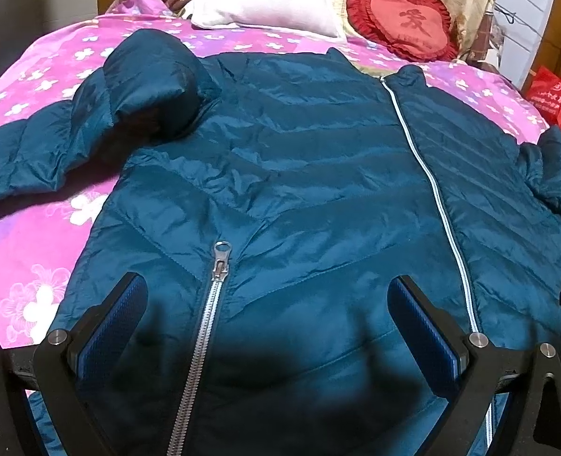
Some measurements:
the jacket near x=294, y=173 z-depth (cm)	22
the point at x=137, y=359 z-depth (cm)	12
the point at x=51, y=257 z-depth (cm)	16
the point at x=36, y=82 z-depth (cm)	32
